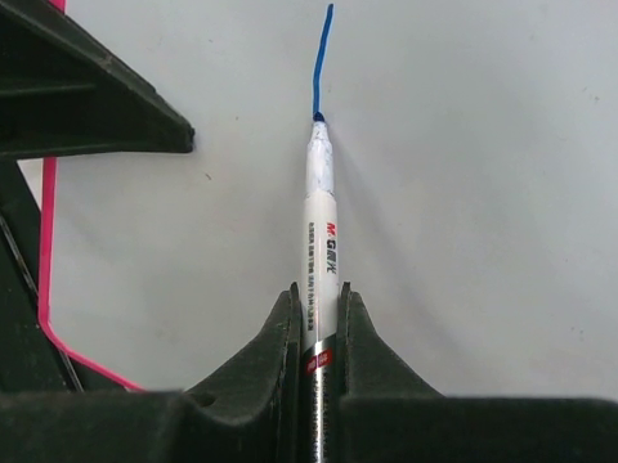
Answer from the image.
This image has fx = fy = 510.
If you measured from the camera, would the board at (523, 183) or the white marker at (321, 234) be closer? That's the white marker.
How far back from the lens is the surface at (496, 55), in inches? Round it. It's 6in away.
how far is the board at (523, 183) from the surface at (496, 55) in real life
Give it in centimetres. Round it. About 4cm, straight-line.
